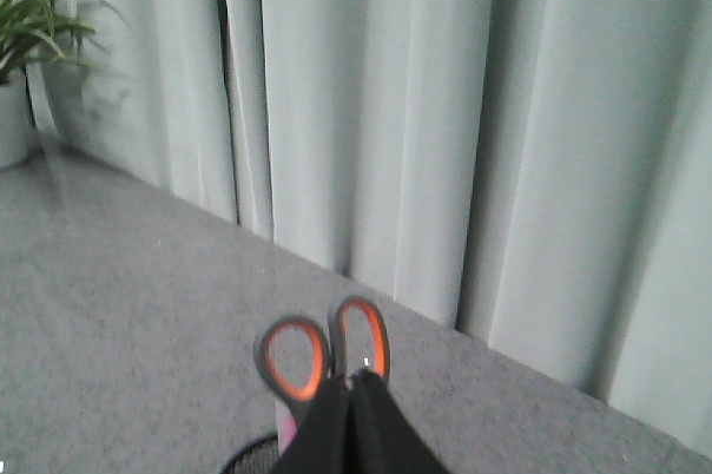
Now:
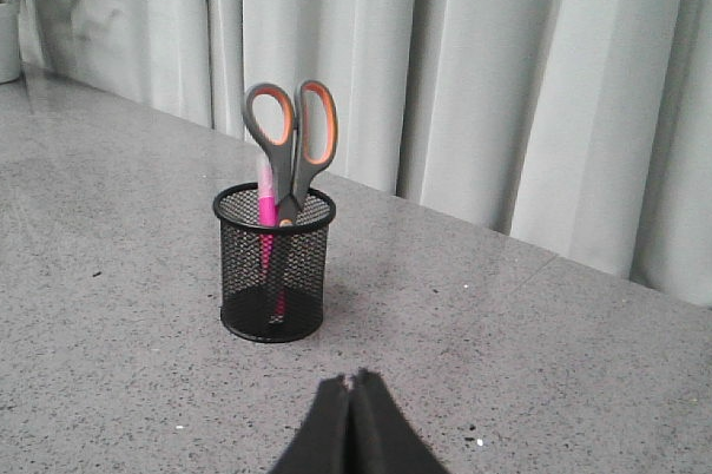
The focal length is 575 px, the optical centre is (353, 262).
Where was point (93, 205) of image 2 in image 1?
[87, 382]
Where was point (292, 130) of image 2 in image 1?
[325, 370]
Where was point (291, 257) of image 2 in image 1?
out of view
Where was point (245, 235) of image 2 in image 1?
out of view
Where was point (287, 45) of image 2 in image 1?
[320, 146]
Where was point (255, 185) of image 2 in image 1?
[277, 441]
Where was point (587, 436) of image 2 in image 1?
out of view
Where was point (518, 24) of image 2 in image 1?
[624, 149]
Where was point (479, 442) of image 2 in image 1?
out of view
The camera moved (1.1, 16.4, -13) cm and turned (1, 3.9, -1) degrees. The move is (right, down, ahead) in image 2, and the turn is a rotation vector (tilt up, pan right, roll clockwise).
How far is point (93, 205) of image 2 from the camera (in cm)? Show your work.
Match in image 1: (87, 382)
Lens distortion: small
With the camera's turn undone = (87, 382) rotated by (-1, -3.9, 1) degrees = (34, 392)
Shift in y = 392 − 205 = 187 px
Pixels from centre = 392 − 262 = 130 px
Depth = (focal length × move down − pixels from centre × move ahead) ÷ shift = (575 × 16.4 − 130 × (-13)) ÷ 187 = (9430 − (-1690)) ÷ 187 = 11120 ÷ 187 = 59.5 cm
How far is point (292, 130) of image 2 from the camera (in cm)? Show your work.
Match in image 1: (325, 370)
Lens distortion: small
With the camera's turn undone = (325, 370) rotated by (-1, -3.9, 1) degrees = (283, 380)
Shift in y = 380 − 130 = 250 px
Pixels from centre = 380 − 262 = 118 px
Depth = (focal length × move down − pixels from centre × move ahead) ÷ shift = (575 × 16.4 − 118 × (-13)) ÷ 250 = (9430 − (-1534)) ÷ 250 = 10964 ÷ 250 = 43.9 cm
